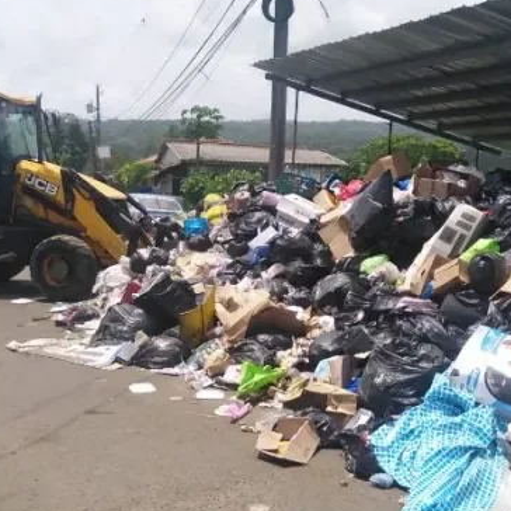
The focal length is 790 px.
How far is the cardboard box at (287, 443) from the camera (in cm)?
467.6
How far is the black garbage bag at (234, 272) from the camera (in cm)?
861.7
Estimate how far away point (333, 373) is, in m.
5.68
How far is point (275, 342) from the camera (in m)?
6.66
